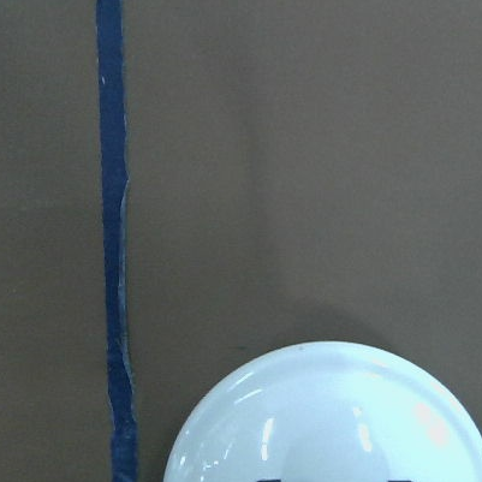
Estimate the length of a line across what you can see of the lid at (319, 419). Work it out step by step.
Real span ≈ 9.4 cm
Edge pixels: (188, 419), (471, 419)
Span in the image = 471 - 188 = 283 px
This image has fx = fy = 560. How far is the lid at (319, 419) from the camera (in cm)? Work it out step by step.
Depth = focal length * real span / span in the image = 560 * 9.4 / 283 = 18.6 cm
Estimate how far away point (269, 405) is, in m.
0.180
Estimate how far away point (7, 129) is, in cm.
19.8
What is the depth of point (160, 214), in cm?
19.8
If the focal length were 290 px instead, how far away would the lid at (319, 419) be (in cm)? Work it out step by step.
Depth = focal length * real span / span in the image = 290 * 9.4 / 283 = 9.6 cm
